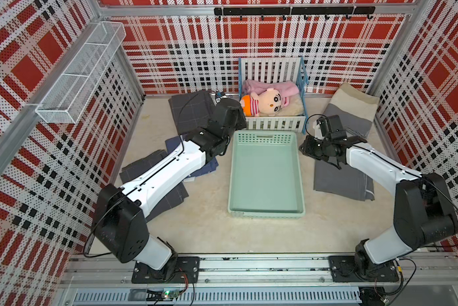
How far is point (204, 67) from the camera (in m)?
1.17
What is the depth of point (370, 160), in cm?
57.2
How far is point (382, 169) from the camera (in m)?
0.54
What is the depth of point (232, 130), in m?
0.66
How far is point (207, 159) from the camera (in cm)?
56.9
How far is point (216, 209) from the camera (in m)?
0.88
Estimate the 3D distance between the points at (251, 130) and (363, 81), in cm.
63.5
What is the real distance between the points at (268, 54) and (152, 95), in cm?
64.4
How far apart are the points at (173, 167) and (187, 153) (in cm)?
4.7
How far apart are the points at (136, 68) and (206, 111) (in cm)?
38.9
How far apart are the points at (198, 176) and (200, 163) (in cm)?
42.2
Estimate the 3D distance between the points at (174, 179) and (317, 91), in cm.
97.9
